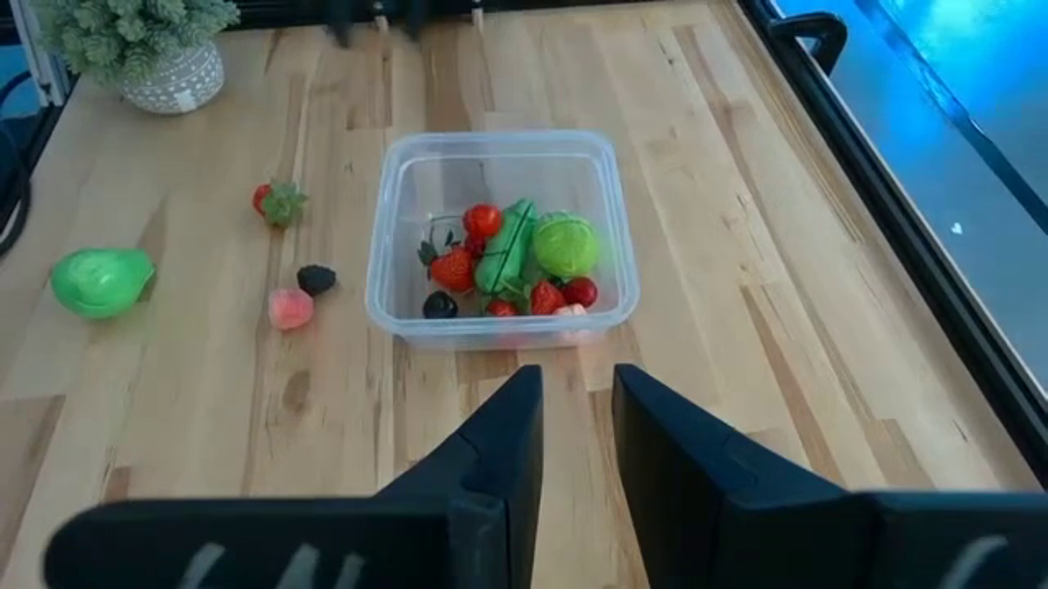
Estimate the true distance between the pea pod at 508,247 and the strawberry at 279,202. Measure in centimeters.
Roughly 19.2 centimeters.
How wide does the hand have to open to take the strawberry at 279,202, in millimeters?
Probably around 35 millimeters.
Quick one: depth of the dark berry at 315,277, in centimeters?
Close to 39.0 centimeters.
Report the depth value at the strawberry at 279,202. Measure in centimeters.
About 42.1 centimeters from the camera.
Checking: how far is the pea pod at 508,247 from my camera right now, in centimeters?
38.6 centimeters from the camera.
